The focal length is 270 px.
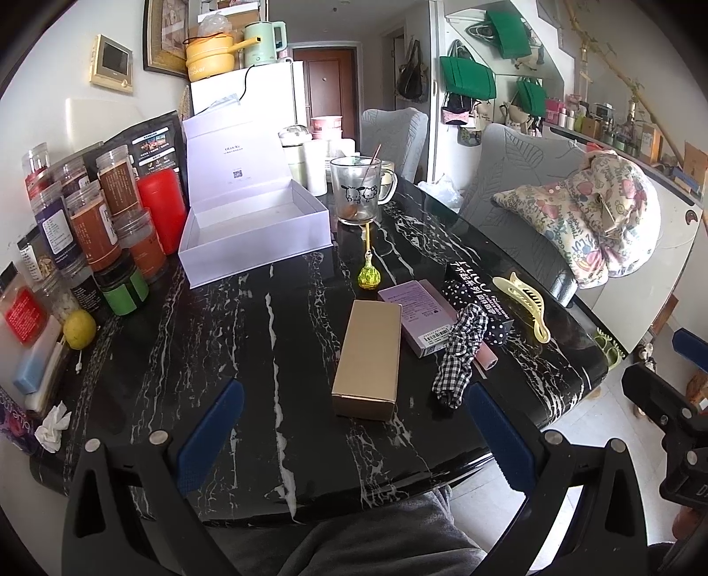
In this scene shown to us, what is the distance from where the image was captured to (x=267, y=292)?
0.328 m

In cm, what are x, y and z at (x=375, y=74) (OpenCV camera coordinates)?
(29.1, -282.9, 253.1)

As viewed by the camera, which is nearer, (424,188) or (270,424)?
(270,424)

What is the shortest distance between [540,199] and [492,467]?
2.764 feet

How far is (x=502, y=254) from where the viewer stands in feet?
1.261

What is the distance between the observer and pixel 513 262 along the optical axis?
1.200ft

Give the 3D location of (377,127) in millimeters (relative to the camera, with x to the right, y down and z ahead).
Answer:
(96, -675, 911)

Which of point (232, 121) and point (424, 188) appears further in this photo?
point (424, 188)

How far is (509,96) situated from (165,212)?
2728 millimetres

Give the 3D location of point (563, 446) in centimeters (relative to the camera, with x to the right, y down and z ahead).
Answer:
(6.5, 4.5, 5.5)

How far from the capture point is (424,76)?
162.3 centimetres

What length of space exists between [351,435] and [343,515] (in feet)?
0.216

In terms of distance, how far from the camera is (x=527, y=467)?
0.056 metres

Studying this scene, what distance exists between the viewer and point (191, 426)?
0.226 feet

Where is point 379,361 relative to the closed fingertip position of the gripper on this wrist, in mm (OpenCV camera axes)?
(21, 11, 68)

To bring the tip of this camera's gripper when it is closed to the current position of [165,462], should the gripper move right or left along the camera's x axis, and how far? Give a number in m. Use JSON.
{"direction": "left", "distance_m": 0.051}

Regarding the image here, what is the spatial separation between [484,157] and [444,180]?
1.671 meters

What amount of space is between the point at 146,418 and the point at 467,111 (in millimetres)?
2332

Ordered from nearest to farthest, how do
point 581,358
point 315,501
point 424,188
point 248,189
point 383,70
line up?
point 315,501
point 581,358
point 248,189
point 424,188
point 383,70

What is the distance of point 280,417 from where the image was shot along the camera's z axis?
20.2cm

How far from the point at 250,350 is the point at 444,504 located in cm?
38.5

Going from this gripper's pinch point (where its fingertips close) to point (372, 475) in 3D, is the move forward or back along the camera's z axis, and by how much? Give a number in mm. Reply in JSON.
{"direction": "forward", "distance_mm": 35}

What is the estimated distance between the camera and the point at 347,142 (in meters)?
0.608

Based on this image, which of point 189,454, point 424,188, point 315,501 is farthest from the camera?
point 424,188

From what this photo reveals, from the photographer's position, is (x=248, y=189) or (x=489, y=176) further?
(x=489, y=176)

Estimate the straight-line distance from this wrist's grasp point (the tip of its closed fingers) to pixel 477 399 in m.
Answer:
0.061

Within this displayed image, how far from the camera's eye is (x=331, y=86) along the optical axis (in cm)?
303.0
